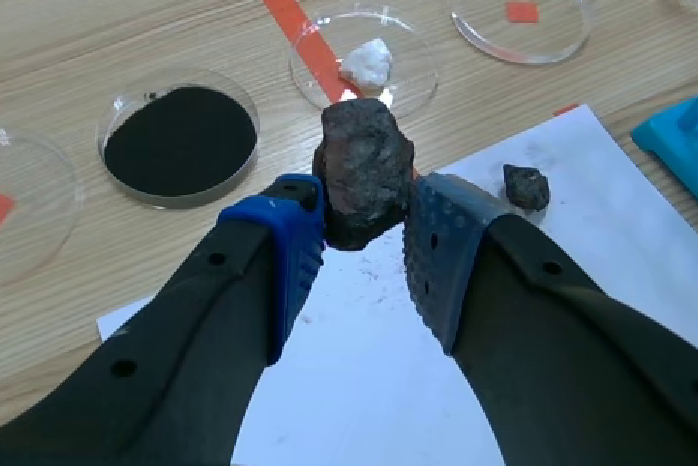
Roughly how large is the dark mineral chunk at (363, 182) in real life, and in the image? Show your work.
Actual span ~ 3.7 cm
Endpoints: (363, 99), (363, 247)
Span in pixels = 247 - 99 = 148 px
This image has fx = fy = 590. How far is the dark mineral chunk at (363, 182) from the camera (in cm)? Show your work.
Depth = focal length * actual span / span in pixels = 590 * 3.7 / 148 = 14.8 cm
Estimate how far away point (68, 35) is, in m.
0.362
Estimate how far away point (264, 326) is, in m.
0.119
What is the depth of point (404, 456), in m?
0.244
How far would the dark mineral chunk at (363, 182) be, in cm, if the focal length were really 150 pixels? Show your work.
Depth = focal length * actual span / span in pixels = 150 * 3.7 / 148 = 3.8 cm
